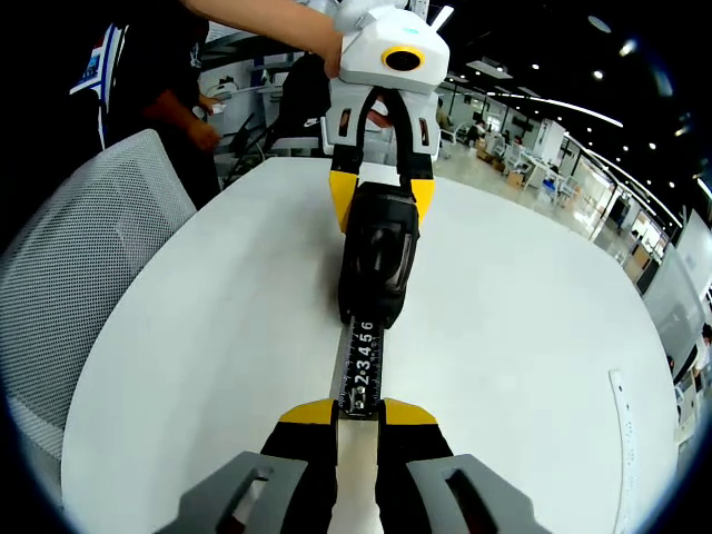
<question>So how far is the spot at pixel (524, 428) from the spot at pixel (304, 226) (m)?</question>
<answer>0.289m.</answer>
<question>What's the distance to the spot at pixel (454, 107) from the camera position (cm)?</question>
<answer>393.2cm.</answer>
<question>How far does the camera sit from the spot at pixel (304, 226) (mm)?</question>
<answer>257mm.</answer>
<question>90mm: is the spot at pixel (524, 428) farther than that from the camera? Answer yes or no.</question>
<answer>Yes.</answer>
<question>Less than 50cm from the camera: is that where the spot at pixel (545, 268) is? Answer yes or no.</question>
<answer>Yes.</answer>
